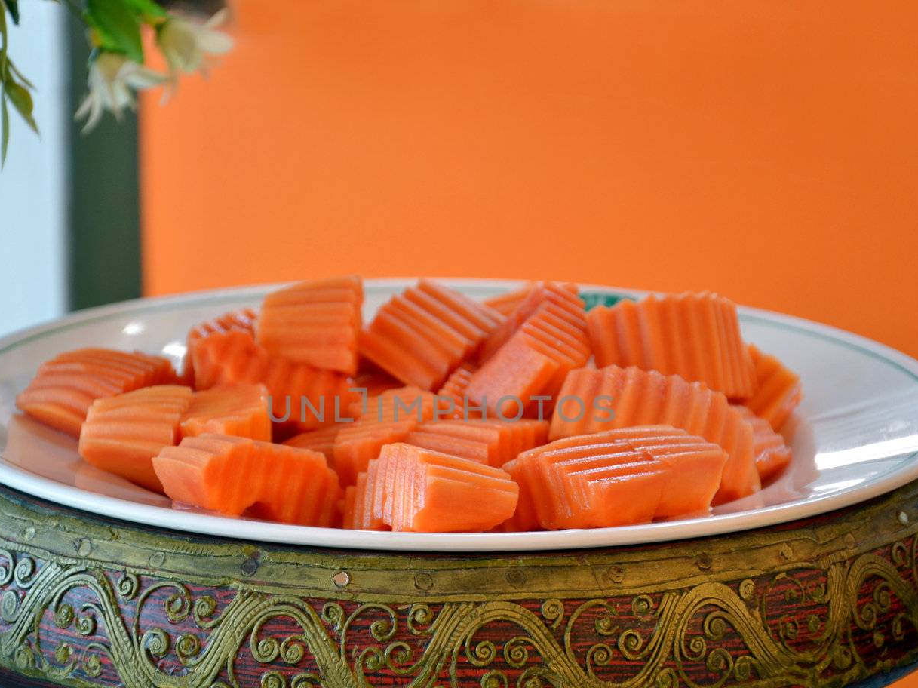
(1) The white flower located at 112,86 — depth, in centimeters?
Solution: 60.9 centimeters
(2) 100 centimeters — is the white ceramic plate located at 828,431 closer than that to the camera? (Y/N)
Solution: Y
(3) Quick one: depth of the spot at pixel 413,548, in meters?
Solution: 0.467 meters
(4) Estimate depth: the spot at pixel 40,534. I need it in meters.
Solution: 0.497 meters
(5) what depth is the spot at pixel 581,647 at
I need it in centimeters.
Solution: 46.4 centimeters
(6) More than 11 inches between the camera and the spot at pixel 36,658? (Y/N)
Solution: Y
